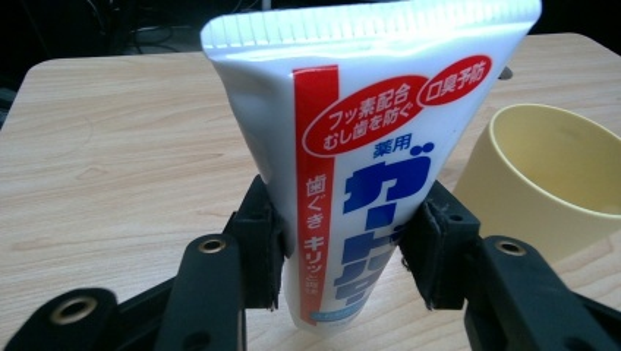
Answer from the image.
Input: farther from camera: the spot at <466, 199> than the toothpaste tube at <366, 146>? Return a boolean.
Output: true
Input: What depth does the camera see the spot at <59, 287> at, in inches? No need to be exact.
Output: 8
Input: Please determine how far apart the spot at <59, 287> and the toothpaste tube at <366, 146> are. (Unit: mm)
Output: 226
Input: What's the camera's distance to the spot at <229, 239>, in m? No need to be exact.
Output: 0.07
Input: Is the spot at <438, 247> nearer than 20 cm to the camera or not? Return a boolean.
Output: true
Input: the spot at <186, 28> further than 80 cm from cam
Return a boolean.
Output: true
